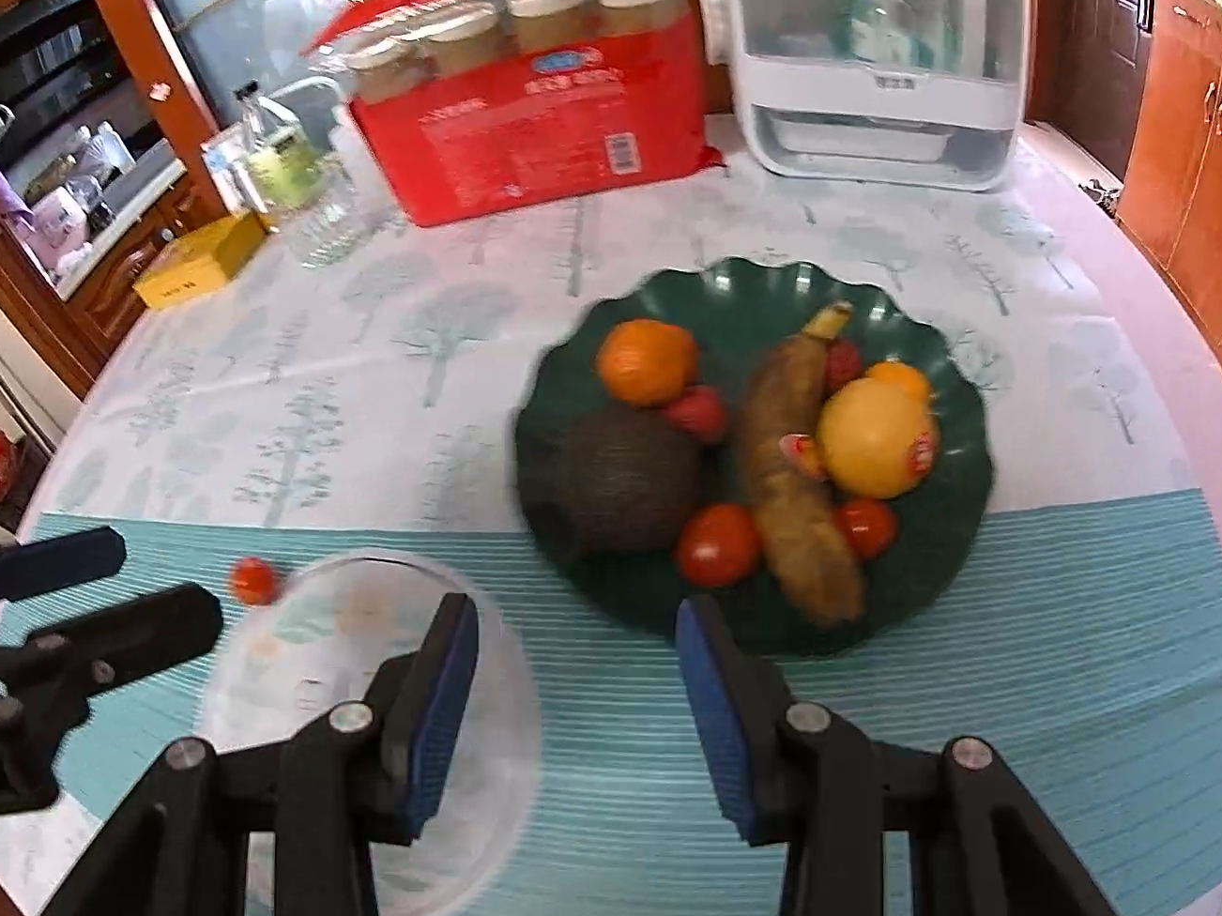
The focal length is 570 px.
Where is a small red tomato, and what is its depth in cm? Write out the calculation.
Location: (717, 551)
Edges: (675, 562), (757, 530)
Size in the image = √((757 − 675)² + (562 − 530)²) = 88 px
Actual size ≈ 3.6 cm
Distance from the camera = focal length × actual size ÷ size in the image = 570 × 3.6 ÷ 88 = 23.3 cm
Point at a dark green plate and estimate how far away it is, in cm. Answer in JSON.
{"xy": [739, 305], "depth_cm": 32.5}
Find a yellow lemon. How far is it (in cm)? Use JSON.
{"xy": [879, 436], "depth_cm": 21.7}
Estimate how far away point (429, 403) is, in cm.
35.6
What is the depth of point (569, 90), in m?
0.381
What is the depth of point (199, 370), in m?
0.468
